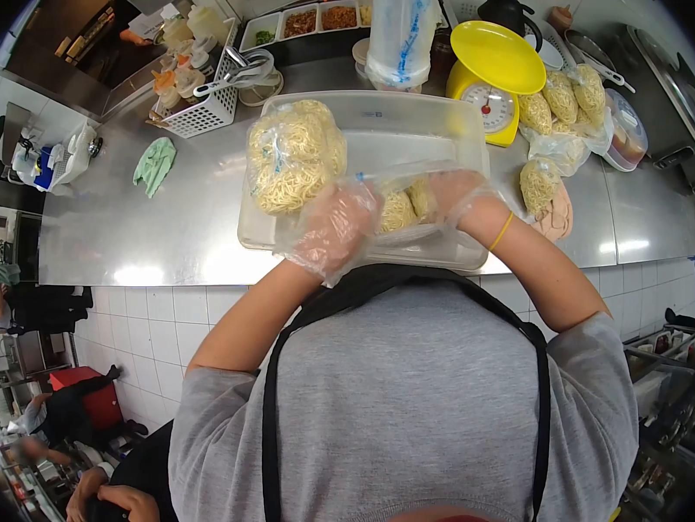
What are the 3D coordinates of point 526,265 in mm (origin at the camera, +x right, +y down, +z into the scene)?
(185, 4, 231)

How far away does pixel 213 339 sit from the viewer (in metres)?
0.281

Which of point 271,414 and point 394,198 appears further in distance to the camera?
point 394,198

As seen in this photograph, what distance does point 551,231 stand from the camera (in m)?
0.386

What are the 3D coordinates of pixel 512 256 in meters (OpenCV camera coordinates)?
(0.171, -0.006, 0.238)

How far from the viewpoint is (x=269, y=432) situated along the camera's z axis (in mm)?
142

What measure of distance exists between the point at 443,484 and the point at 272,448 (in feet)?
0.352

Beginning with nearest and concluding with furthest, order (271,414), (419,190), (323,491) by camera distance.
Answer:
1. (323,491)
2. (271,414)
3. (419,190)

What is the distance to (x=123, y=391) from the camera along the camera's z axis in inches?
61.82

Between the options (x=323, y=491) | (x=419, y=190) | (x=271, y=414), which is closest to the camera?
(x=323, y=491)

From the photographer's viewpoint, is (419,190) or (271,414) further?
(419,190)

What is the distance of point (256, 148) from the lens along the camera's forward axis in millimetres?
311

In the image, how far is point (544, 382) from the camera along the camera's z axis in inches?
5.32

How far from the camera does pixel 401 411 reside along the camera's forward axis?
15.0 centimetres

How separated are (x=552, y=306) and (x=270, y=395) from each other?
0.285 m

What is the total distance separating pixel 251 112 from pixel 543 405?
672 mm

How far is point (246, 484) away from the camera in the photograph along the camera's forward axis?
4.65 inches

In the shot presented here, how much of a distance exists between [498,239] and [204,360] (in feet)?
1.169

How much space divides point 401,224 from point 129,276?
2.131m

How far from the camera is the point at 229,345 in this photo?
0.273 m

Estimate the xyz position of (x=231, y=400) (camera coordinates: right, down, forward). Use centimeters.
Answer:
(-10.5, 12.7, 20.2)

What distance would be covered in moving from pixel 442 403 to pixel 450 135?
447 mm
